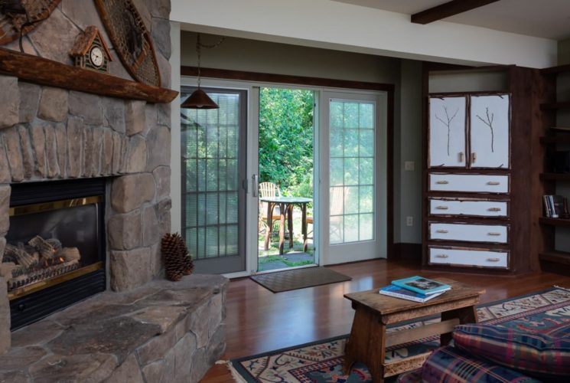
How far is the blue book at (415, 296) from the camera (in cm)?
259.8
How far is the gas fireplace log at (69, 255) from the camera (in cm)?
251.2
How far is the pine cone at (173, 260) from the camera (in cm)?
296.3
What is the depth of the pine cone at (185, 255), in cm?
302.1
